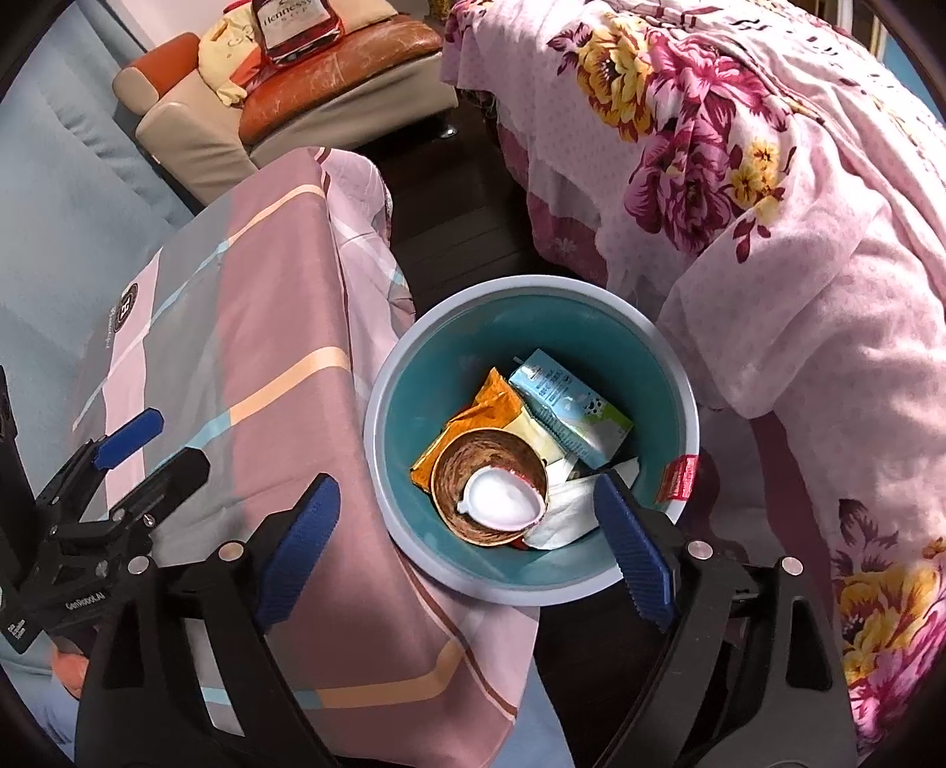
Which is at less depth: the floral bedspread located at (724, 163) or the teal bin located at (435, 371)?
The floral bedspread.
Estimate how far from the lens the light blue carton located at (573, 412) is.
Around 32.0 cm.
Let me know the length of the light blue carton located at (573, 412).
Around 11.9 cm.
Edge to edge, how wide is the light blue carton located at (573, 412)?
Around 5.4 cm.
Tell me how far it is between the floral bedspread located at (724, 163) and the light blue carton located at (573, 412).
Around 24.2 cm.
